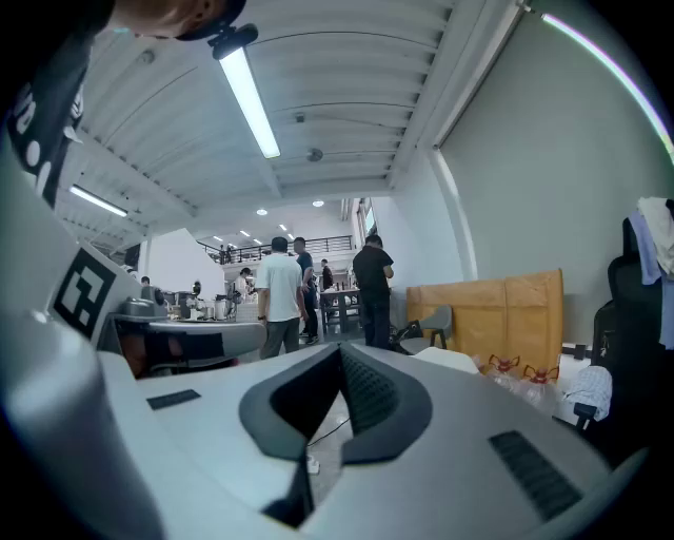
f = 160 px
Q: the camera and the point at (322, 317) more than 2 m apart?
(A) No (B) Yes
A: (B)
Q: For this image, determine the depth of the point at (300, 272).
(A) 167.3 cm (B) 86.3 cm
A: (A)
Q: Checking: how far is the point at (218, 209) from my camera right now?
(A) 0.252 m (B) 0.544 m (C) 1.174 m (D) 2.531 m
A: (D)
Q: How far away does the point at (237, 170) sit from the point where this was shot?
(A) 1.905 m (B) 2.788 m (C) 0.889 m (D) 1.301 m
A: (A)
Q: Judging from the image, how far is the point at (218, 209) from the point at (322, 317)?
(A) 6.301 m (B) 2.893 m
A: (B)
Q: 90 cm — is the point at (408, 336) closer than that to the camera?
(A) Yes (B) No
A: (B)
